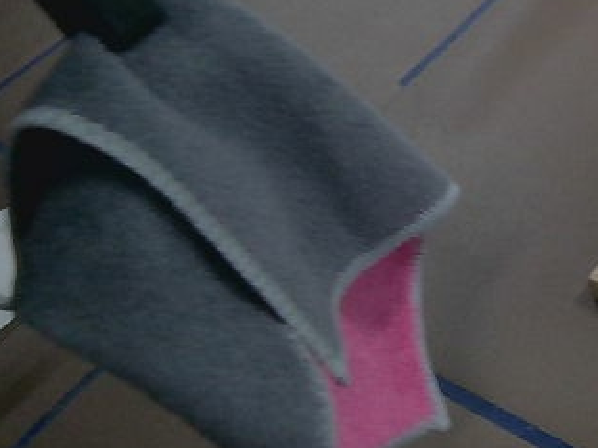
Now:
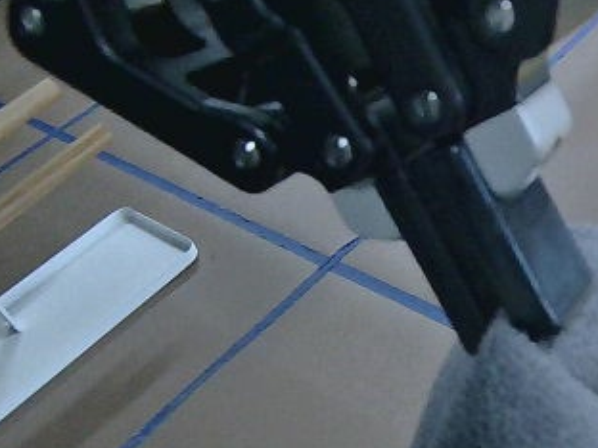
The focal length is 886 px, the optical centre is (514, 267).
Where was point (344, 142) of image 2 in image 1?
moved
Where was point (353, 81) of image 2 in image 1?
moved
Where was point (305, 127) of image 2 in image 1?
moved
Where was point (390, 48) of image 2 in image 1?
moved
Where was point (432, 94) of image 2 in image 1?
moved
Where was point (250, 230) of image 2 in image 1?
hidden
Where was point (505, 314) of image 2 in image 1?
moved
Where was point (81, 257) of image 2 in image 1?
out of view
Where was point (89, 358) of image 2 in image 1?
out of view
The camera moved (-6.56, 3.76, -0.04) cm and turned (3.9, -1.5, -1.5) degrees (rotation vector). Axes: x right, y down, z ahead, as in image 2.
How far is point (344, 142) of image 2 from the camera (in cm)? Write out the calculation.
Match in image 1: it moved, so can't triangulate
Depth ≈ 17.0 cm
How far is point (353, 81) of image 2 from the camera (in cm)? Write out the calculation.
Match in image 1: it moved, so can't triangulate
Depth ≈ 16.6 cm
